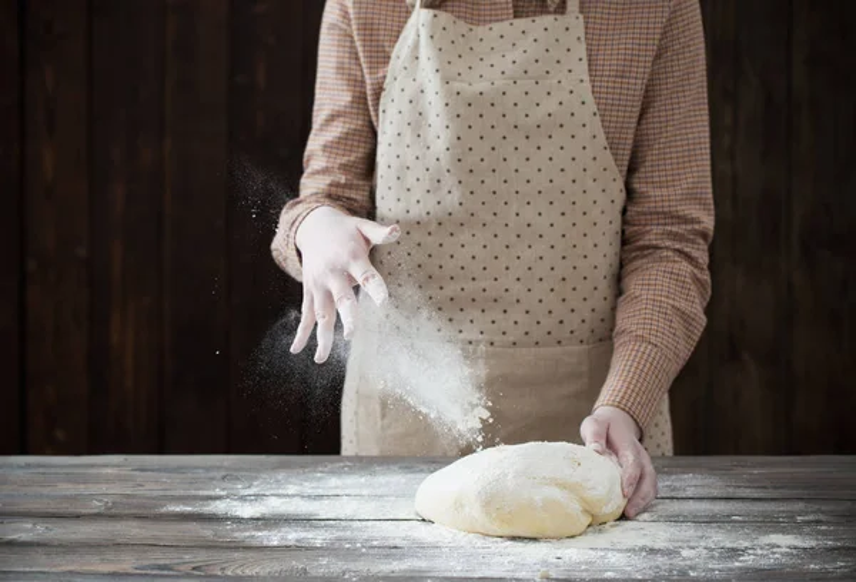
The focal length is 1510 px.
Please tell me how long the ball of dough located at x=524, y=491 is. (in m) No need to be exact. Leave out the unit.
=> 0.2
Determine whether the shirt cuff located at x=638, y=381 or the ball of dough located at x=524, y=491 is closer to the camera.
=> ball of dough
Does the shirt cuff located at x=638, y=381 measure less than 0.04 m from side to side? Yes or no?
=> No
